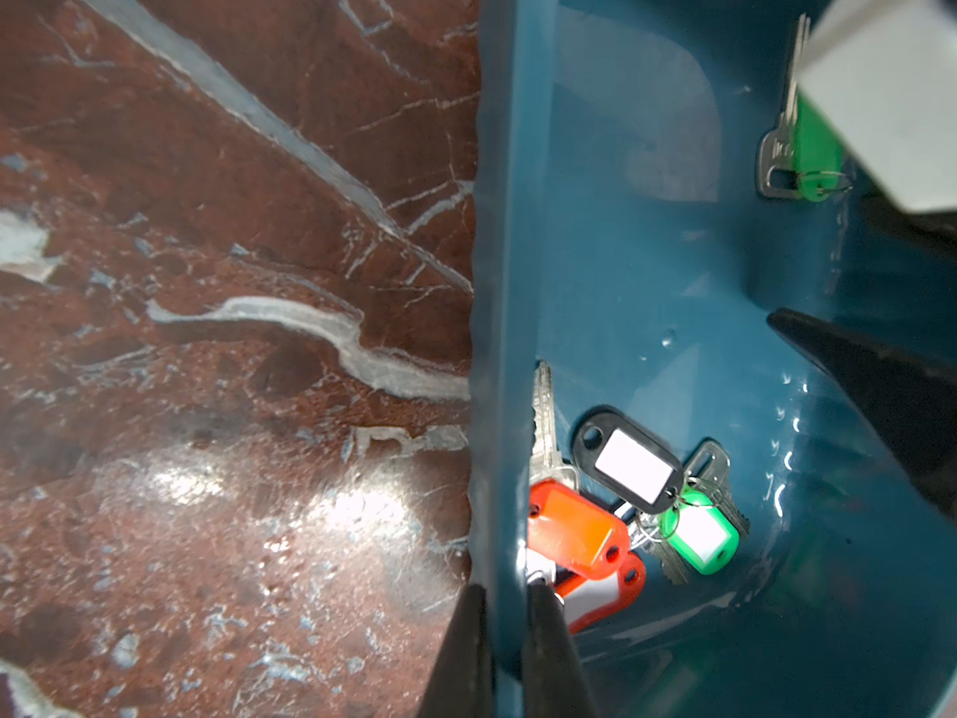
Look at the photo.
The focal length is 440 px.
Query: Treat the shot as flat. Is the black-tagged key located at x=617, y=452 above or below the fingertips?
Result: above
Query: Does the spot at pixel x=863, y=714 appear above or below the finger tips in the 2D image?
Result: below
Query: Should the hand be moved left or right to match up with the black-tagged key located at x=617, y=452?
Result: right
